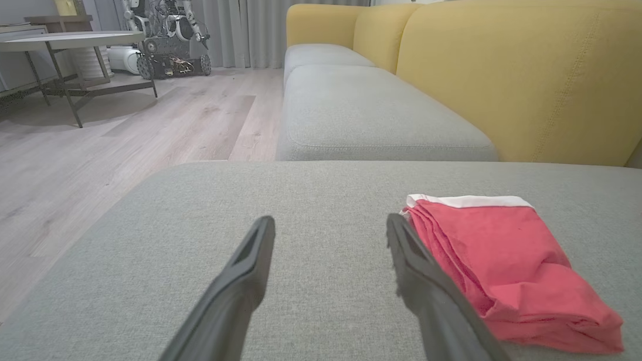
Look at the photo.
the camera and the point at [335, 234] less than 1.8 ft apart? -> yes
Less than 1 ft from the camera: is that where the point at [584, 84] is? -> no
For this image, is the point at [65, 105] less than 10 ft away from the camera? -> yes
how much deeper in the frame is the point at [353, 48] than the point at [142, 99]
Give it in feet. Digits only. -> 1.4
Estimate how far from the lens the point at [255, 58] is. Give it in feet. Digits only. -> 11.8
So how far is the point at [335, 234] from the point at [353, 48]? Give it in feet. Digits only. -> 8.7
